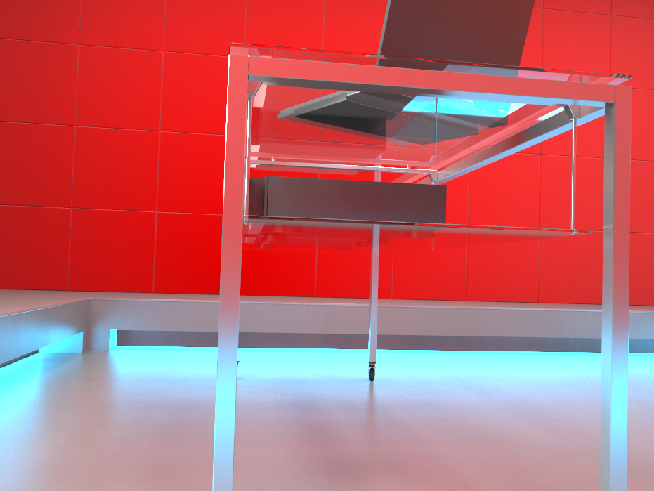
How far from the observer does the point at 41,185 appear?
3740 millimetres

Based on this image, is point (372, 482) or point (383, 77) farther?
point (372, 482)

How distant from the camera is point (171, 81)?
12.7 feet

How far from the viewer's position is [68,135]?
3.77 metres

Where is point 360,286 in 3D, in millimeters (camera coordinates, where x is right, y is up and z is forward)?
(216, -266, 3993)

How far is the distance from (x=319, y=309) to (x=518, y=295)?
1.65m

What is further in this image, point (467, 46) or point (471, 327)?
point (471, 327)

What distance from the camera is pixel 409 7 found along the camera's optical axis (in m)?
0.97

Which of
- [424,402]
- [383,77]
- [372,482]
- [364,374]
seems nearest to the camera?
[383,77]

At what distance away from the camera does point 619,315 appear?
84 cm

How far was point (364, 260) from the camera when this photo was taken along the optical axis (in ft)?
13.1

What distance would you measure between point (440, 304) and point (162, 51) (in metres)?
2.29

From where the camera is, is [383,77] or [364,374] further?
[364,374]

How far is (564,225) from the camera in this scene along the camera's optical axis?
4211mm

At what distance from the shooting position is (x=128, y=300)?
3.01 metres

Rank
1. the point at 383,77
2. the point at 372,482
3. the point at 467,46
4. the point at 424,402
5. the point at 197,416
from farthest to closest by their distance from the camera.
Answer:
1. the point at 424,402
2. the point at 197,416
3. the point at 372,482
4. the point at 467,46
5. the point at 383,77

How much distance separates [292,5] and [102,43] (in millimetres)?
1209

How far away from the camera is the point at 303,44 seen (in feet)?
13.1

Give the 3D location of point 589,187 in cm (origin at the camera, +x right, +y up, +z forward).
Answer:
(179, 39, 425)

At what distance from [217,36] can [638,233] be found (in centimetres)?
311

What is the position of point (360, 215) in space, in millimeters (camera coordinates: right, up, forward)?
(61, 53, 1119)

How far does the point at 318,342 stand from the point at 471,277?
1.29 m

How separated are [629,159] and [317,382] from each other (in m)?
1.64
